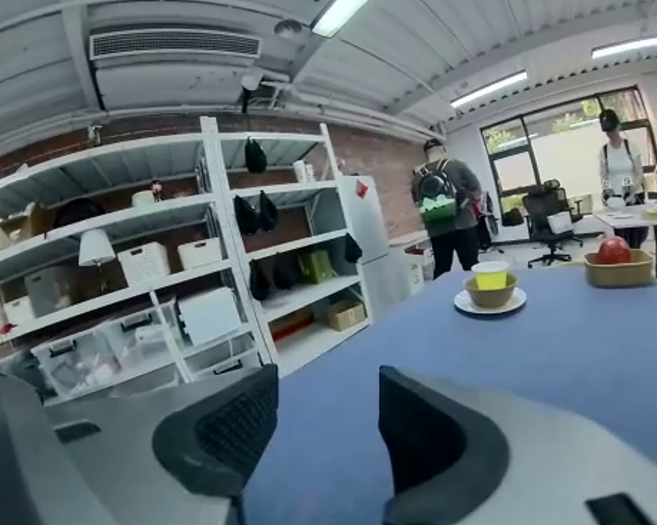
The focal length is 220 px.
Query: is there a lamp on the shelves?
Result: yes, there's a small lamp with a white shade on the shelves.
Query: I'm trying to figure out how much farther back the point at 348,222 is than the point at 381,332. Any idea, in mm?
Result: 1391 millimetres
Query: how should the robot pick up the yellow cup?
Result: grip it gently by the sides and lift straight up
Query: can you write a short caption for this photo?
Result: a gripper's view across a workspace with a blue tabletop and tall storage shelves.
